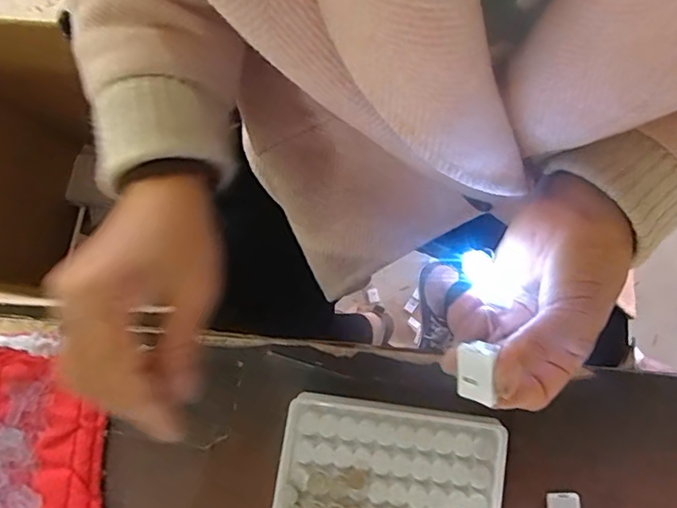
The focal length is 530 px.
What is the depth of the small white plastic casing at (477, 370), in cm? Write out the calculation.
Edges: (478, 341), (476, 403)
True span ~ 3.0 cm
Span in the image = sqrt((478 - 476)**2 + (403 - 341)**2) = 62 px
Depth = focal length * true span / span in the image = 530 * 3.0 / 62 = 25.6 cm
